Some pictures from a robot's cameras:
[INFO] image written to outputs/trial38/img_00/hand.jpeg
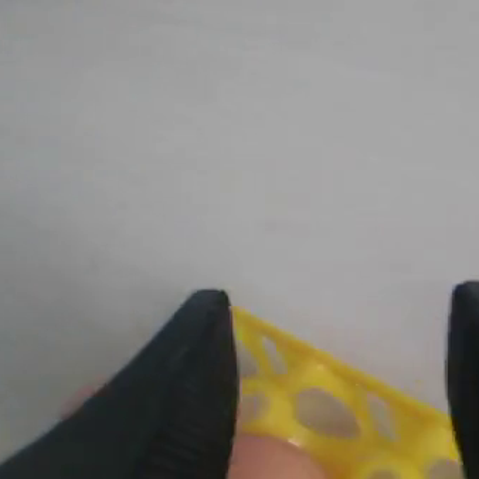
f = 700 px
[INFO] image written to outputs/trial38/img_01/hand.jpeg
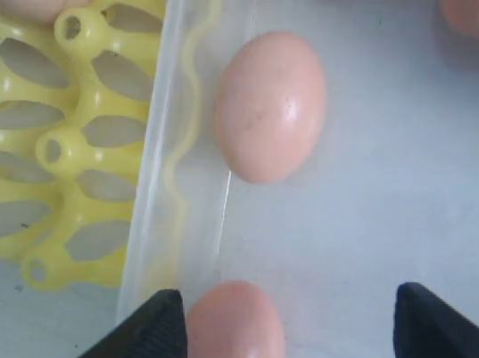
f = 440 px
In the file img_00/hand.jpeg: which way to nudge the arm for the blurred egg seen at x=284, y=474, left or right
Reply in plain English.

From what I can see, left.

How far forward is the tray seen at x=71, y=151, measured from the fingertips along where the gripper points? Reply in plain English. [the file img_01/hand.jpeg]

The tray seen at x=71, y=151: 6.6cm.

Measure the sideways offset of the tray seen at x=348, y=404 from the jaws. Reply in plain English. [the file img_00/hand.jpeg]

0.5cm to the right.

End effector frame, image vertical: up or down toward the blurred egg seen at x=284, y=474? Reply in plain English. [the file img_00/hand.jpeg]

Go down to aim at the blurred egg seen at x=284, y=474.

